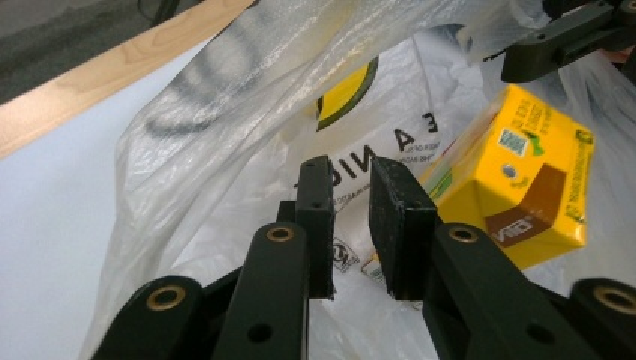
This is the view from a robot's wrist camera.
measured distance the carton near (524, 180) to the spot at (435, 195) (meters) = 0.029
sensor-to-carton near (524, 180) distance (meters) = 0.108
more remote of the spot at (47, 126) and the spot at (545, 177) = spot at (47, 126)
range to the spot at (531, 179) (meters) = 0.109
the spot at (65, 332) depth value (meters) = 0.150
